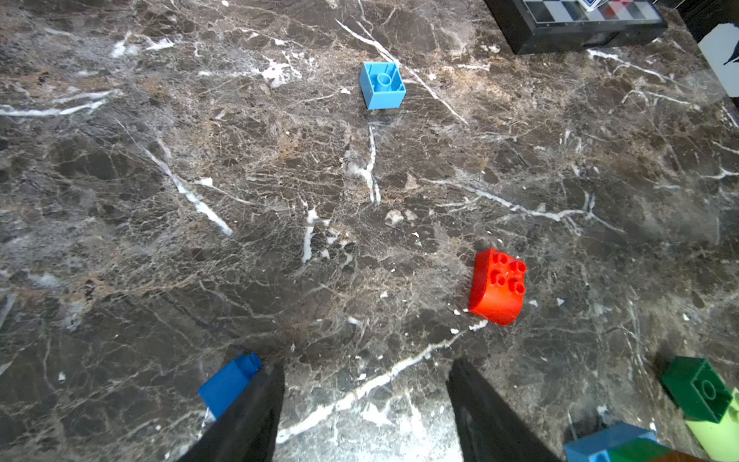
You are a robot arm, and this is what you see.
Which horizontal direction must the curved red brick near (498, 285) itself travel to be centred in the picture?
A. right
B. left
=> B.
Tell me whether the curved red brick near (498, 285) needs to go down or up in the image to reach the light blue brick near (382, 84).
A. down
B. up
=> B.
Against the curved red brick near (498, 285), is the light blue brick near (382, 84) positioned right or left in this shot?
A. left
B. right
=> A.
